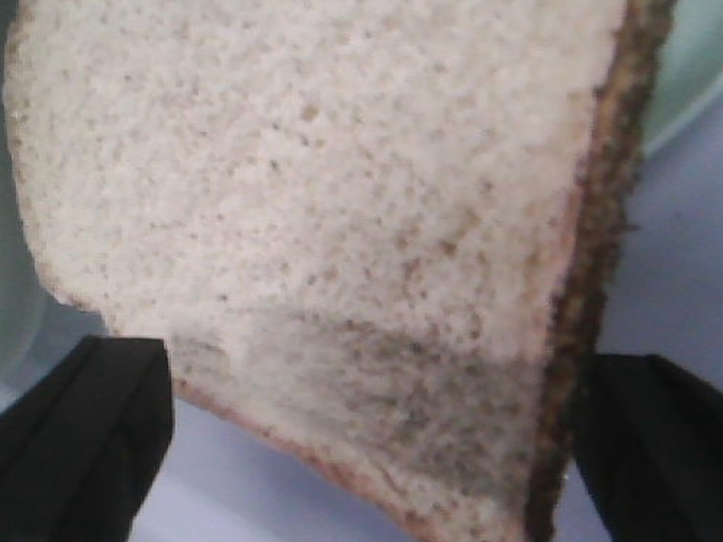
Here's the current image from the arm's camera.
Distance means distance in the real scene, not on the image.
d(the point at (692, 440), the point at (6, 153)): 17.5 centimetres
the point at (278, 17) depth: 11.4 centimetres
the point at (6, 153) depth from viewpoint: 18.8 centimetres
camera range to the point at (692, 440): 8.6 centimetres
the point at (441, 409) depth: 10.6 centimetres
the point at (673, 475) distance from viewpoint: 8.0 centimetres
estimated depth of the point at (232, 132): 12.5 centimetres
